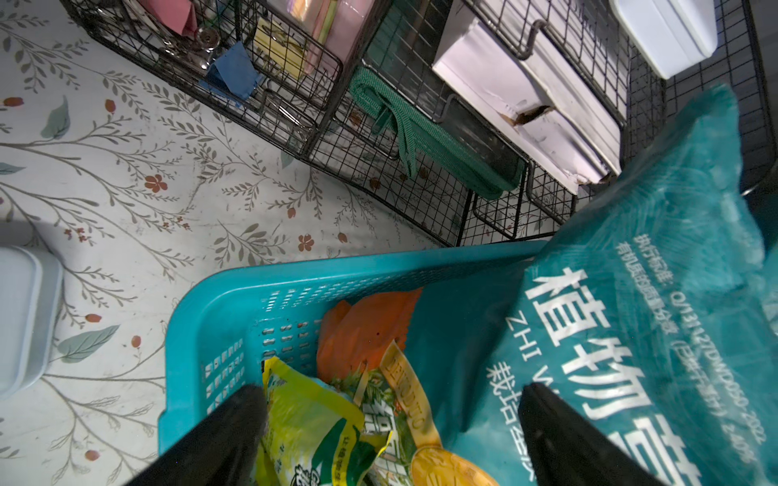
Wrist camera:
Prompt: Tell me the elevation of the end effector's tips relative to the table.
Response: The drop is 19.2 cm.

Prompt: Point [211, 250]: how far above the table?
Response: It's 0.0 cm up.

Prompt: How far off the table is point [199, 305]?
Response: Its height is 10.5 cm.

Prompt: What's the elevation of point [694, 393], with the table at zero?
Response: Its height is 24.0 cm.

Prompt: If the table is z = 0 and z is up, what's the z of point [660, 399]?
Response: Its height is 23.0 cm.

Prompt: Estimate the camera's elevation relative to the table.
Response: The camera is at 28.1 cm.

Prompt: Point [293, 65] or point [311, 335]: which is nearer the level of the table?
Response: It's point [311, 335].

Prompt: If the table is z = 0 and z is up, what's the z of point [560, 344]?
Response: Its height is 20.2 cm.

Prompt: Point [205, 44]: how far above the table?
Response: Its height is 2.1 cm.

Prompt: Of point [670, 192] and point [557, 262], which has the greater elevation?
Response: It's point [670, 192].

